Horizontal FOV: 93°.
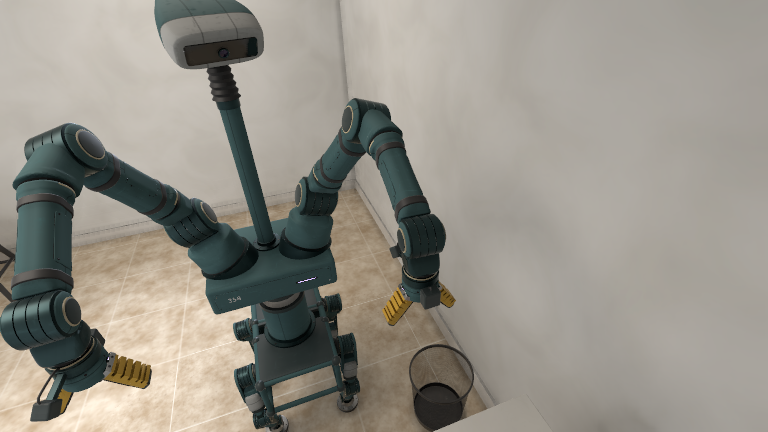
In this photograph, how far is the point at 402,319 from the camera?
205.4 cm

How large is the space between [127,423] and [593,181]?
207.6 cm

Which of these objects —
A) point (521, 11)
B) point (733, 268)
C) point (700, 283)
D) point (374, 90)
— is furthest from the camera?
point (374, 90)

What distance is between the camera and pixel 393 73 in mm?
1835

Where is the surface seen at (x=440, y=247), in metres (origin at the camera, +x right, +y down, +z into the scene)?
(0.095, 0.053, 0.614)

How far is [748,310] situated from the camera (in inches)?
23.45

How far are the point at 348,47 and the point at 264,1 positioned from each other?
0.588 m

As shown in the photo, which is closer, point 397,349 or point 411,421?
point 411,421

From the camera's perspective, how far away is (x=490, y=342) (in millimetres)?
1487

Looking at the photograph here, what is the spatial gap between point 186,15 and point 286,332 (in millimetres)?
1015

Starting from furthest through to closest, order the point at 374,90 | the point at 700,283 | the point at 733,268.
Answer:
the point at 374,90
the point at 700,283
the point at 733,268

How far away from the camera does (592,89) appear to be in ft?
2.553

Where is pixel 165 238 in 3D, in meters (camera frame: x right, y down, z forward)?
(-1.656, 0.171, 2.762)

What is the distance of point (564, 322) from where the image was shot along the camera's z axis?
1.030 meters

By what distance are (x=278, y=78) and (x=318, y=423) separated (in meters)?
2.183

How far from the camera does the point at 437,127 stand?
150.7 centimetres

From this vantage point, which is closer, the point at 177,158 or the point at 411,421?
the point at 411,421

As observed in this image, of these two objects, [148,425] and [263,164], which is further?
[263,164]

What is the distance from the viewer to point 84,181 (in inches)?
28.88

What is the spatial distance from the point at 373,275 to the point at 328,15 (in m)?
1.786

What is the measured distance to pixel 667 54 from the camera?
2.050 feet

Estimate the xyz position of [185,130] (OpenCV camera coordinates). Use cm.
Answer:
(-139.7, -60.2, 256.4)

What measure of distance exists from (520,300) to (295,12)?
7.465ft
